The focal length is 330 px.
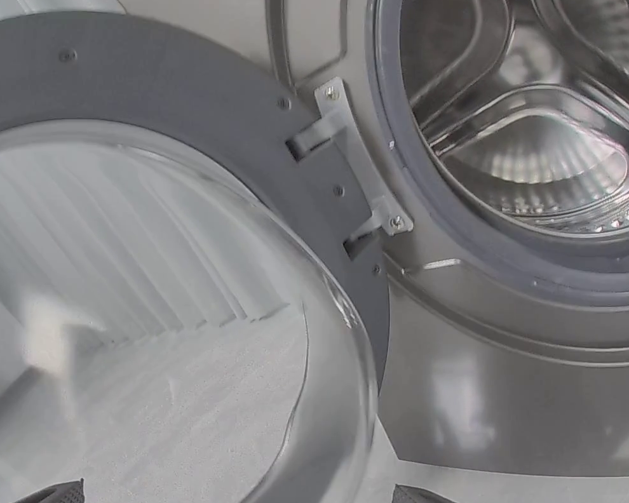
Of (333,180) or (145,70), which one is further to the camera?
(333,180)

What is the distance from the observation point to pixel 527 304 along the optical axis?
26.3cm

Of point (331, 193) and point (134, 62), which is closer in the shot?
point (134, 62)

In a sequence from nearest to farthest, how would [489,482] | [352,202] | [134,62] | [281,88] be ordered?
[134,62], [281,88], [352,202], [489,482]

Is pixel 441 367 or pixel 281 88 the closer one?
pixel 281 88

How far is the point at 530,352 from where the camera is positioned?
0.278m

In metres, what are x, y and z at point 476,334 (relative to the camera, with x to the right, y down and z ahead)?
(0.151, 0.070, 0.295)

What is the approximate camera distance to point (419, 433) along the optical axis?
401 mm

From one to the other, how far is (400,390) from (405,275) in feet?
0.518

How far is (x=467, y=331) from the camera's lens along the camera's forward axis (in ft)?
0.973

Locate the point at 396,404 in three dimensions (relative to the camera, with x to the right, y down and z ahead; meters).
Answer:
(0.109, 0.185, 0.389)

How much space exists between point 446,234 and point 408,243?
0.033 meters

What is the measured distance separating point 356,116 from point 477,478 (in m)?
0.499

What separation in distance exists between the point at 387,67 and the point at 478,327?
22.3 centimetres

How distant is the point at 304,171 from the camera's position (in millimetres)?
215

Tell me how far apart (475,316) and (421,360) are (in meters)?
0.078

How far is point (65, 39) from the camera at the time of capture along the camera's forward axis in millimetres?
146

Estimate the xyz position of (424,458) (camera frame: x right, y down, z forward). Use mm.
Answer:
(176, 291, 428)

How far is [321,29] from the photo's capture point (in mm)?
224

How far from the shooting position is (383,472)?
1.589 ft

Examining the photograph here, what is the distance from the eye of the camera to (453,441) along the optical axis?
1.250 feet

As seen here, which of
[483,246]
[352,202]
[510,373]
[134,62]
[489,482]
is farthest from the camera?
[489,482]

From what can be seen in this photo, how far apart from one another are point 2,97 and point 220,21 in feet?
0.555
